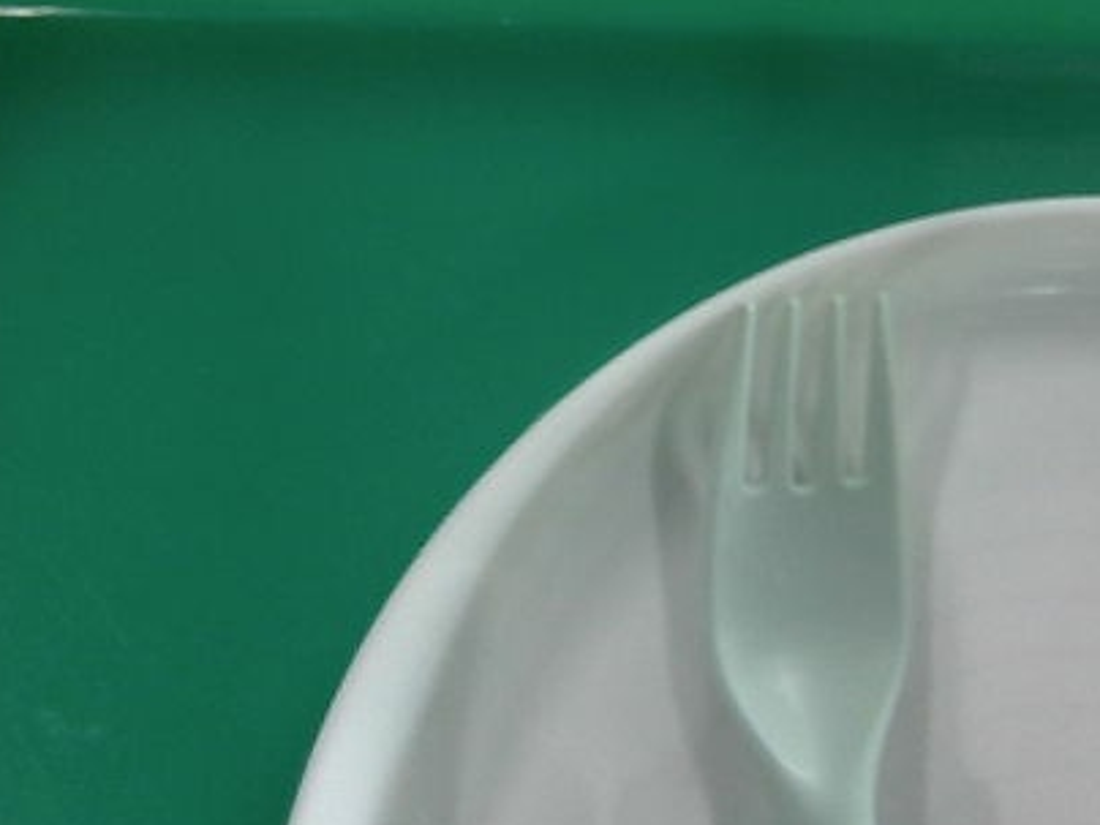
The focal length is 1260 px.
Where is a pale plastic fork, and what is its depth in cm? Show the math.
Location: (810, 597)
Opposite edges: (712, 589), (905, 589)
Apparent size = 905 - 712 = 193 px
Actual size: about 2.3 cm
Depth = focal length * actual size / apparent size = 1260 * 2.3 / 193 = 15.0 cm
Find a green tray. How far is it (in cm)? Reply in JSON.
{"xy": [319, 91], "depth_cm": 16.1}
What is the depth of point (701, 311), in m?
0.140
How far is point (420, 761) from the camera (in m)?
0.148
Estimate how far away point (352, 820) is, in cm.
14.2
